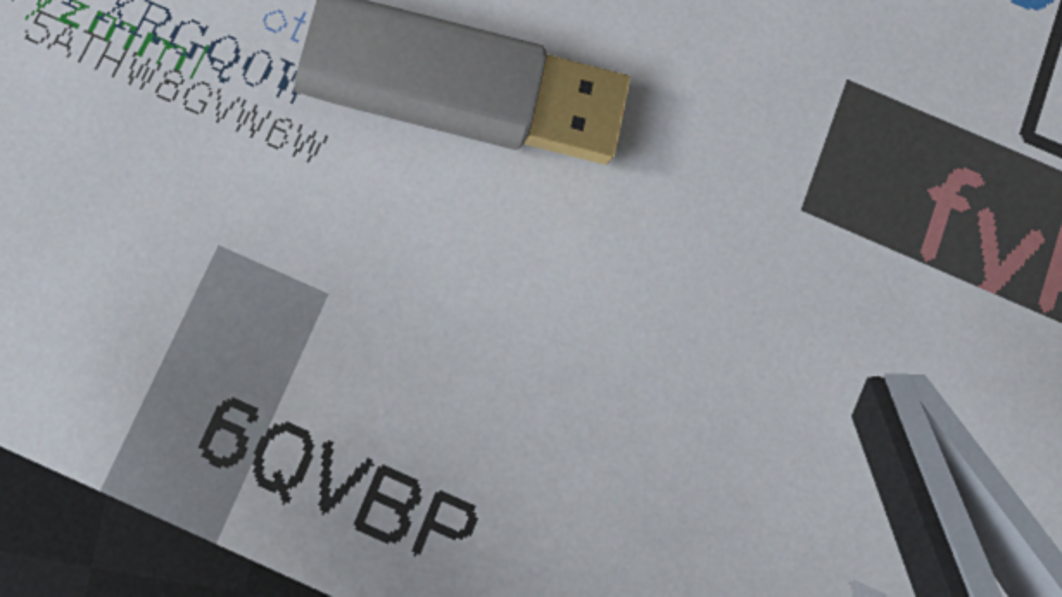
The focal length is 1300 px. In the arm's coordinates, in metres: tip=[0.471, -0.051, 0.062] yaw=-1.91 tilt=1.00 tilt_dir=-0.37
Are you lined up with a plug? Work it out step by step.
Plug: at (458, 80)
Spot straight below the gripper: (338, 426)
Error right in the picture ≈ 0.015 m
Error up in the picture ≈ 0.045 m
Picture right, in the arm's axes = (cos(yaw), sin(yaw)) = (cos(-1.91), sin(-1.91)) = (-0.333, -0.943)
Picture up, in the arm's axes = (-sin(yaw), cos(yaw)) = (0.943, -0.333)
Move = error right × picture right + error up × picture up = 0.015 × (-0.333, -0.943) + 0.045 × (0.943, -0.333) = (0.037, -0.029) m
New position = tip + move = (0.471, -0.051) + (0.037, -0.029) = (0.508, -0.080) m
Distance to move = √(0.037² + (-0.029)²) = 0.047 m
Lined up (within 0.02 m)? 0.047 ≥ 0.02, so no
